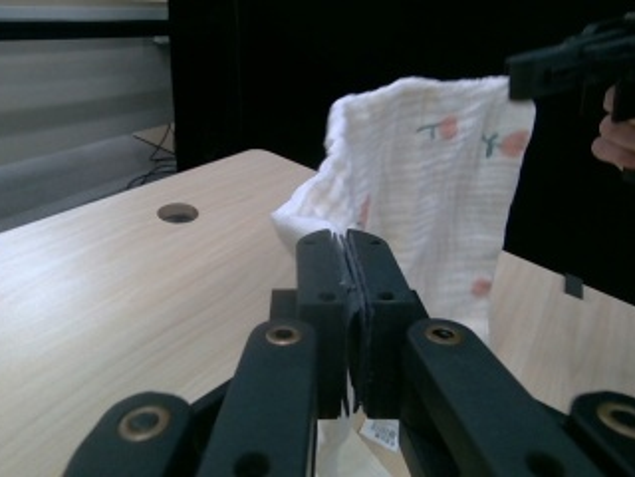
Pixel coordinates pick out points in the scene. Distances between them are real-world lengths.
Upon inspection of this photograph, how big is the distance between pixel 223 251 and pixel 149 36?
1.41 meters

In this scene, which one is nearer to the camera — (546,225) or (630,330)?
(630,330)

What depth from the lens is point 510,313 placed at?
1.512 feet

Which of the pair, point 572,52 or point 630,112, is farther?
point 630,112

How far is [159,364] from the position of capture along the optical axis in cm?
33.2

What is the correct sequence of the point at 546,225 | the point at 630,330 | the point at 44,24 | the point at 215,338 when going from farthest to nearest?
1. the point at 44,24
2. the point at 546,225
3. the point at 630,330
4. the point at 215,338

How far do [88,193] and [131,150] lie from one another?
1.659 ft

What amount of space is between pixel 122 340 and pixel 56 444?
3.61 inches

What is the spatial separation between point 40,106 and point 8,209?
40.9 centimetres

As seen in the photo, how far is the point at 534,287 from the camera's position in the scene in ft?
1.67

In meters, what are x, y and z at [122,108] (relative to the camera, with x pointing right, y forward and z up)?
(-0.788, 1.694, 0.524)

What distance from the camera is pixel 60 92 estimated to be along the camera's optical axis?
1.45 meters

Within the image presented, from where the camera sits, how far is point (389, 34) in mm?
934

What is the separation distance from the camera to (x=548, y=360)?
1.342 ft

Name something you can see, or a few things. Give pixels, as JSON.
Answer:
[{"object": "cloth", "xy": [431, 187]}]

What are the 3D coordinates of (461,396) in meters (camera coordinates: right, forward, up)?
(0.018, 0.054, -0.020)

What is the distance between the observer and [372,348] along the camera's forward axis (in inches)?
2.84

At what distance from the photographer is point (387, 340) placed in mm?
72
